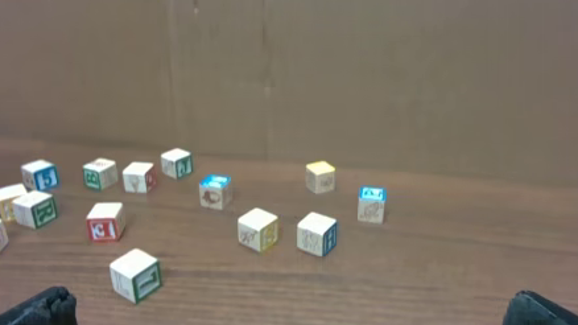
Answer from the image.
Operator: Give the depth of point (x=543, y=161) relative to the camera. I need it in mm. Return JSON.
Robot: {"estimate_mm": 579}
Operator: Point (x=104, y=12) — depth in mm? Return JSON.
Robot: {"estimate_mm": 633}
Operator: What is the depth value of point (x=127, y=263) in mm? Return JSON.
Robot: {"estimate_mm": 381}
